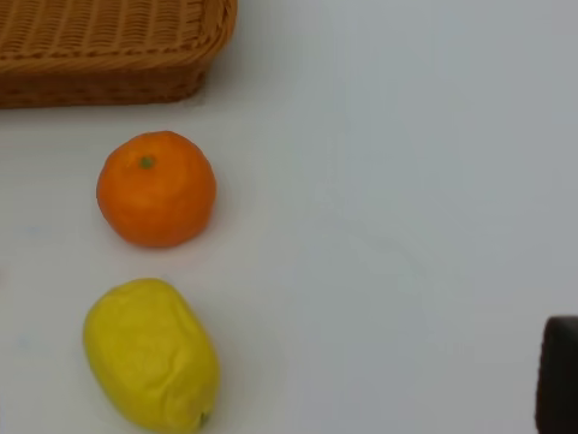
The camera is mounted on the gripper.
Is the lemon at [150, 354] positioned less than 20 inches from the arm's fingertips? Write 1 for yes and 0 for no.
1
